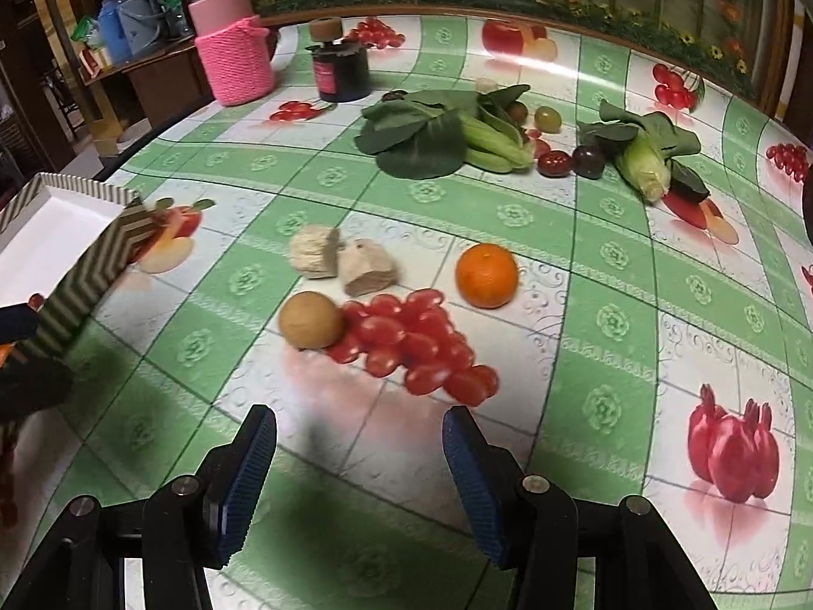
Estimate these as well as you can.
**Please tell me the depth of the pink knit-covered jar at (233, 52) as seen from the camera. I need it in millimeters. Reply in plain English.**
In this image, the depth of the pink knit-covered jar at (233, 52) is roughly 319 mm.

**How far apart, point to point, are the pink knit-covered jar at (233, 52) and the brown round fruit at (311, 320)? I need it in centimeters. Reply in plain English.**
Measured in 3D, the distance from the pink knit-covered jar at (233, 52) to the brown round fruit at (311, 320) is 35.6 cm.

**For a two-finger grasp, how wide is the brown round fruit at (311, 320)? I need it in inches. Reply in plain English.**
The brown round fruit at (311, 320) is roughly 1.2 in across.

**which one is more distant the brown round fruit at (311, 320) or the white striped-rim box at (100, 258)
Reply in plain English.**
Ranking the brown round fruit at (311, 320) and the white striped-rim box at (100, 258) by depth, the farther comes out as the white striped-rim box.

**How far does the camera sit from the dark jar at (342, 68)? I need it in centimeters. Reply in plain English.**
From where the picture was taken, the dark jar at (342, 68) is about 30.5 cm away.

